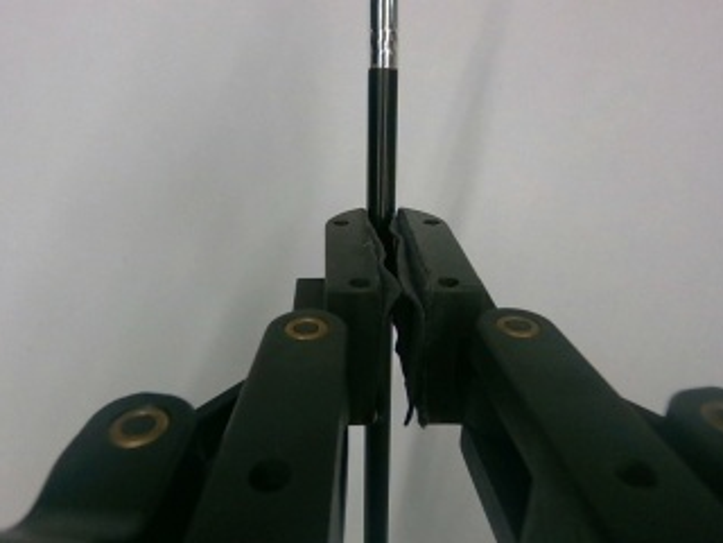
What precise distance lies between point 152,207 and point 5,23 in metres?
0.086

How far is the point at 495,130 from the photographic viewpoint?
0.548 feet

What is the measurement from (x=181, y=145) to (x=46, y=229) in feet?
0.167

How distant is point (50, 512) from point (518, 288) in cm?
13.9

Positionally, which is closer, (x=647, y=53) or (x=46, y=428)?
(x=46, y=428)

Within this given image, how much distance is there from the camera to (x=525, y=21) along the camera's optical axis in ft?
0.573

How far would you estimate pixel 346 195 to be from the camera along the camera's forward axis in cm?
16.0

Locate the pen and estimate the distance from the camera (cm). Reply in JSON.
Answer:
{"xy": [382, 125], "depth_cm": 8.8}

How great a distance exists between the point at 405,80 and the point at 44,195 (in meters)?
0.126

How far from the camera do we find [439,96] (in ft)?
0.551

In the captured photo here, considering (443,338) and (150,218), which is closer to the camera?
(443,338)

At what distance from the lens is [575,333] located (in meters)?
0.156

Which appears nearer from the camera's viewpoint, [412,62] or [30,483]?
[30,483]

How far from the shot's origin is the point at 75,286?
15.0 centimetres

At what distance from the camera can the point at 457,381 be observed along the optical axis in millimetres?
79

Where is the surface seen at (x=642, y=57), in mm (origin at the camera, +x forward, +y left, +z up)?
(175, -99, 76)

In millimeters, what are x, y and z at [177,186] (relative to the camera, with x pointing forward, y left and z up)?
(158, 60, 28)

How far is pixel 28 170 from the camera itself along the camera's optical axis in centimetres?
15.6
